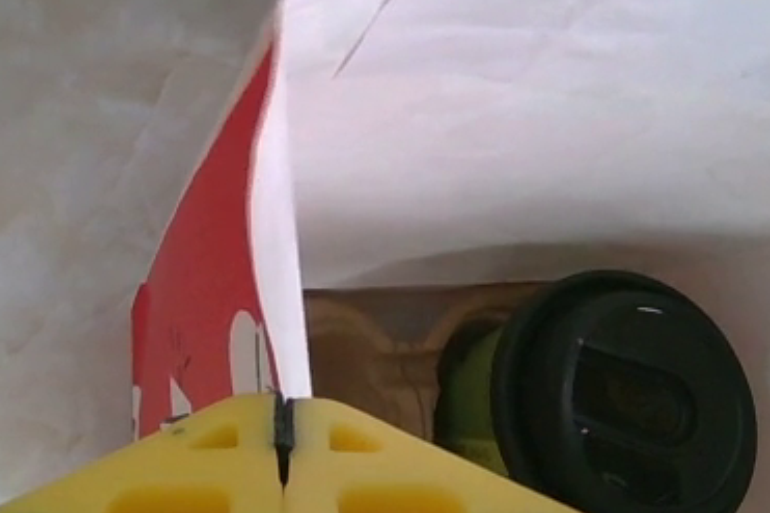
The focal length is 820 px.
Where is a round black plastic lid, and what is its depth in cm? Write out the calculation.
Location: (621, 401)
Opposite edges: (508, 327), (748, 483)
Size in pixels = sqrt((748 - 508)^2 + (483 - 327)^2) = 286 px
Physical size: about 8.4 cm
Distance = focal length * physical size / size in pixels = 820 * 8.4 / 286 = 24.1 cm
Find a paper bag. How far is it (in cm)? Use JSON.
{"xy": [723, 127], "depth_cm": 19.6}
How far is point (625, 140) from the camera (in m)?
0.20
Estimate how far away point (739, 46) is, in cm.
15.6
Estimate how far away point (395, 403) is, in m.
0.33
